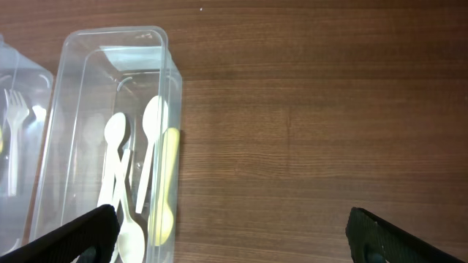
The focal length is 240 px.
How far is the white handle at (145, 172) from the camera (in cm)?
33.5
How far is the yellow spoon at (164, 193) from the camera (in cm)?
31.5
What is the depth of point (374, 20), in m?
0.368
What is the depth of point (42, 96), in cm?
38.8
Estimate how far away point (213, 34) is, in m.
0.386
